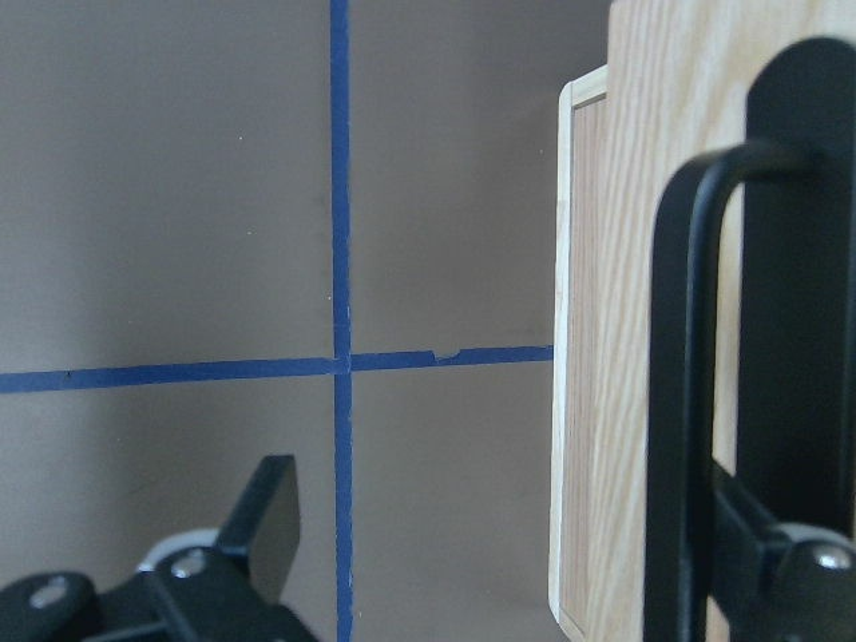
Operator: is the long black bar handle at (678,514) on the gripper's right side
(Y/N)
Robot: Y.
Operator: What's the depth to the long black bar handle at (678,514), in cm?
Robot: About 12.9 cm.
